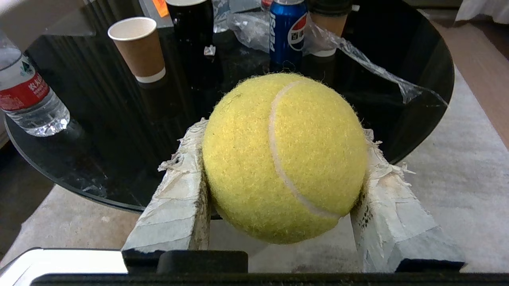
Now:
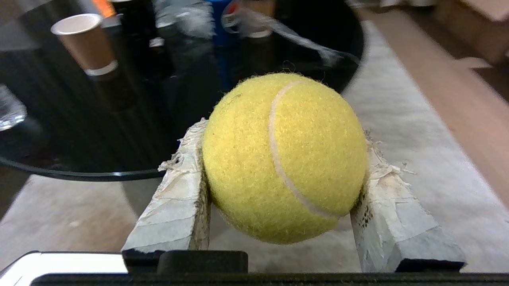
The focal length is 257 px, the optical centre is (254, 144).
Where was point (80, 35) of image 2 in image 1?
[134, 42]
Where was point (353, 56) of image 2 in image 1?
[437, 94]
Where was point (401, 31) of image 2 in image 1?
[474, 51]
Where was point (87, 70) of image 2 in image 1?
[137, 78]
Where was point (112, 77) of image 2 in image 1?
[161, 85]
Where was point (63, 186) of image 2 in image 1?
hidden
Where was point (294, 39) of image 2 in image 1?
[366, 65]
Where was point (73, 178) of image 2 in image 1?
[108, 204]
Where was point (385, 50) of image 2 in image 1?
hidden
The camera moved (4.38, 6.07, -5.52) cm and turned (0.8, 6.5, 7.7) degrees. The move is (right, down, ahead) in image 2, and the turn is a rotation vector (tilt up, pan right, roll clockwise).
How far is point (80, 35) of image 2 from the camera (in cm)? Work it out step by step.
Match in image 1: (134, 42)
Lens distortion: small
With the camera's turn undone = (134, 42) rotated by (-0.8, -6.5, -7.7) degrees = (84, 60)
Parallax in y = 60 - 35 = 25 px
Pixels from centre = 60 - 144 = -84 px
Depth = (focal length × move down - pixels from centre × move ahead) / parallax = (257 × 6.07 - (-84) × (-5.52)) / 25 = (1559.99 - 463.68) / 25 = 1096.31 / 25 = 43.9 cm
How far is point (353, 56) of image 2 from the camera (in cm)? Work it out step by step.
Match in image 1: (437, 94)
Lens distortion: small
With the camera's turn undone = (437, 94) rotated by (-0.8, -6.5, -7.7) degrees = (389, 80)
Parallax in x = 389 - 353 = 36 px
Pixels from centre = 389 - 254 = 135 px
Depth = (focal length × move right - pixels from centre × move ahead) / parallax = (257 × 4.38 - 135 × (-5.52)) / 36 = (1125.66 - (-745.2)) / 36 = 1870.86 / 36 = 52.0 cm
